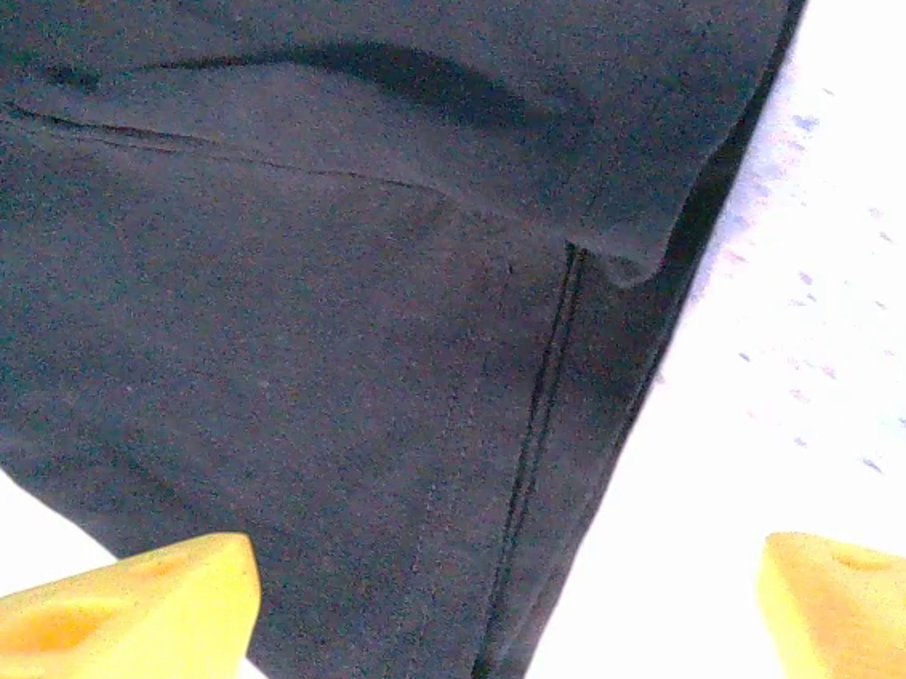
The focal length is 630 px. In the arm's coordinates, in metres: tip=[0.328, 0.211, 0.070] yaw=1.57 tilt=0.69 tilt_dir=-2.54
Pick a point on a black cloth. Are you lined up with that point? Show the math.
Black cloth: pixel (349, 220)
Where the gripper would land if it went straight down: (607, 501)
Offset right in the image ≈ -0.070 m
Offset up in the image ≈ 0.074 m
Image right, in the arm's axes = (cos(yaw), sin(yaw)) = (cos(1.57), sin(1.57)) = (0.001, 1.000)
Image up, in the arm's axes = (-sin(yaw), cos(yaw)) = (-1.000, 0.001)
Move = offset right × image right + offset up × image up = -0.070 × (0.001, 1.000) + 0.074 × (-1.000, 0.001) = (-0.074, -0.070) m
Target = tip + move = (0.328, 0.211) + (-0.074, -0.070) = (0.254, 0.141) m
Length of the move = √((-0.074)² + (-0.070)²) = 0.102 m
Lined up (within 0.02 m)? 0.102 ≥ 0.02, so no
